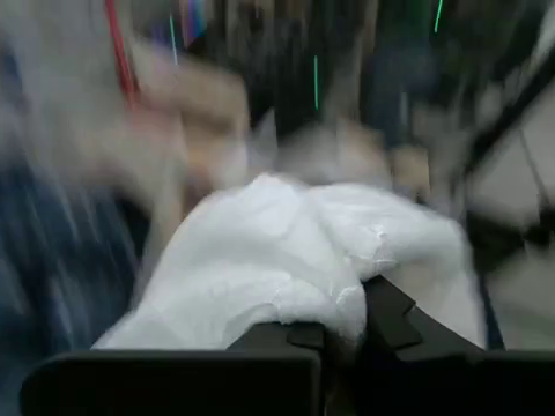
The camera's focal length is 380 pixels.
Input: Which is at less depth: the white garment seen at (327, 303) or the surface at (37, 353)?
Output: The white garment seen at (327, 303).
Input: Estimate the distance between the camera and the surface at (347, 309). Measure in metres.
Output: 0.072 metres.
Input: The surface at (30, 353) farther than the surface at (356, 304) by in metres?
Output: 0.271 metres.
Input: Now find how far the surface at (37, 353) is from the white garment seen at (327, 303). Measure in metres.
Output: 0.372 metres.
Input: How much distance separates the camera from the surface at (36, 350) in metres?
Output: 0.347 metres.
